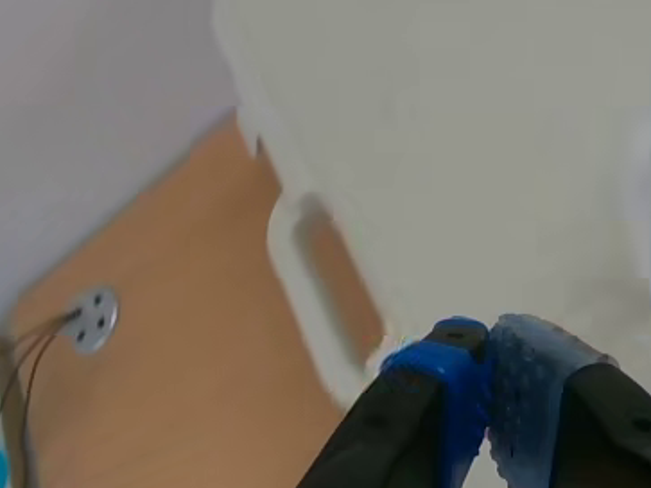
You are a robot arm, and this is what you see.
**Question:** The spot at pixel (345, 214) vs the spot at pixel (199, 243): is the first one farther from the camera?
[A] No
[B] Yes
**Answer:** [A] No

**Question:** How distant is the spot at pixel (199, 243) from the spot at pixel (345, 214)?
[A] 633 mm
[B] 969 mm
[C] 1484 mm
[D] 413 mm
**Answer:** [D] 413 mm

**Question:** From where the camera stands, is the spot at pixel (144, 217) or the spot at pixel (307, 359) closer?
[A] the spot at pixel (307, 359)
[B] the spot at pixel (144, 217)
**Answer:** [A] the spot at pixel (307, 359)

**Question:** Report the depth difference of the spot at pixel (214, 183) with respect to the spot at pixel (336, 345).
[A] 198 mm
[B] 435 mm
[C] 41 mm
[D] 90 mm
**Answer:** [B] 435 mm

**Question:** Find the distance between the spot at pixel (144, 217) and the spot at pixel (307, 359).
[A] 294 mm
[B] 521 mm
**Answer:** [A] 294 mm

